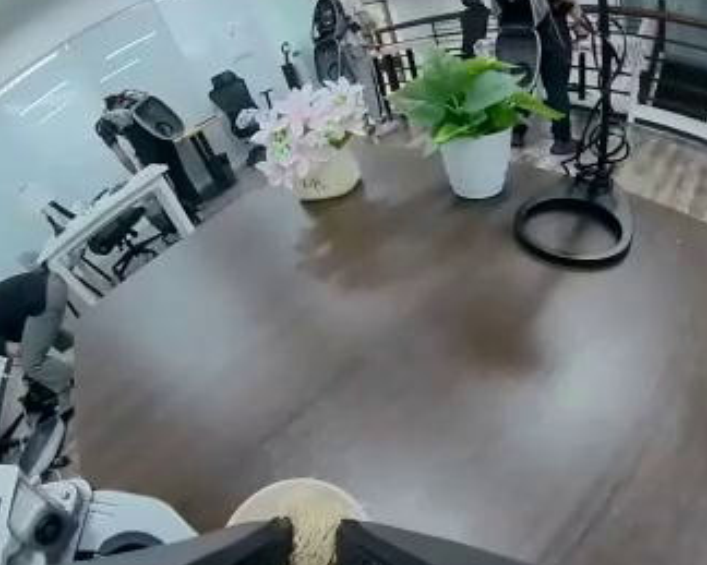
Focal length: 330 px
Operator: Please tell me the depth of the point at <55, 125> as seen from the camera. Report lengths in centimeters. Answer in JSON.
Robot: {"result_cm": 287.1}
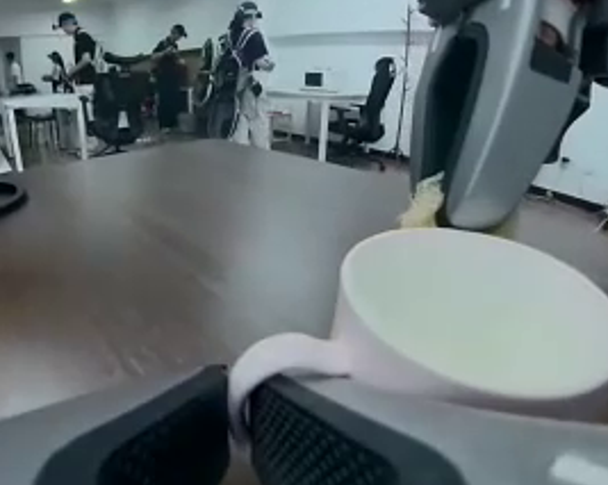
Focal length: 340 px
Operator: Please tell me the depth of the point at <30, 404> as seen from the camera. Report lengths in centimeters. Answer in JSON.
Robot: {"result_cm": 13.0}
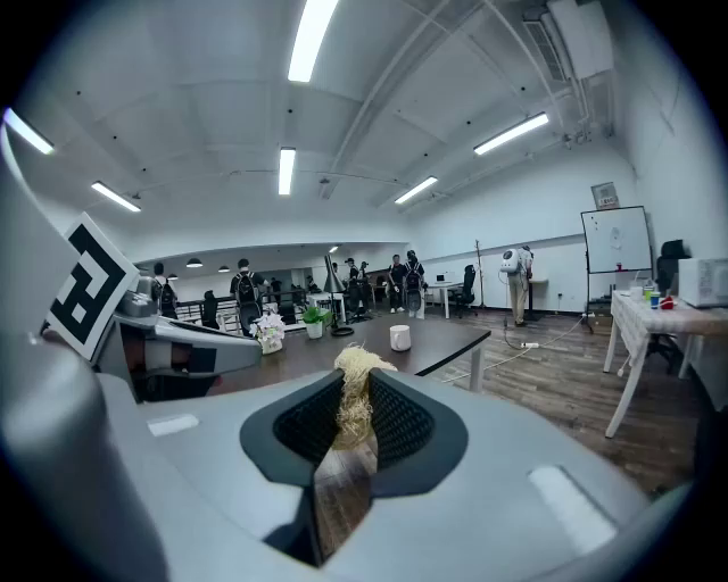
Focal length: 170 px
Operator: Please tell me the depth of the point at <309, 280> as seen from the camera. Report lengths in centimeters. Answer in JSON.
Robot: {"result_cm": 492.6}
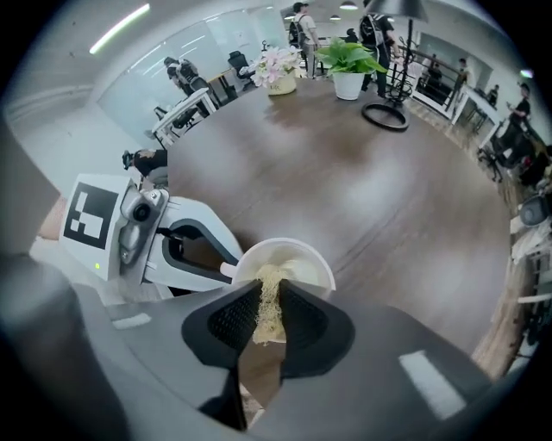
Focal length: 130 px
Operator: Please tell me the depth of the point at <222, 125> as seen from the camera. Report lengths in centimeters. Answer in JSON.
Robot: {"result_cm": 42.3}
